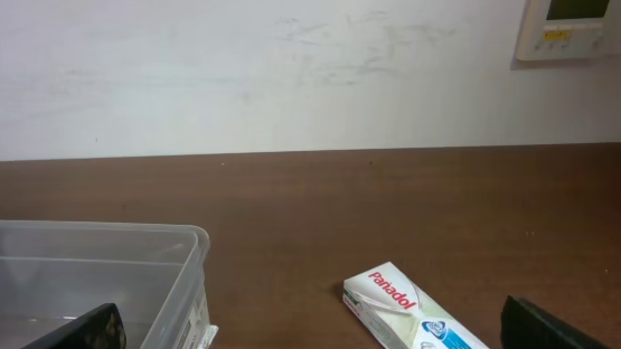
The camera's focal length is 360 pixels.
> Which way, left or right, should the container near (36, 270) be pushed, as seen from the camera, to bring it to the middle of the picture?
right
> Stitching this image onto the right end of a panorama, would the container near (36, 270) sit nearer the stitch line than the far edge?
yes
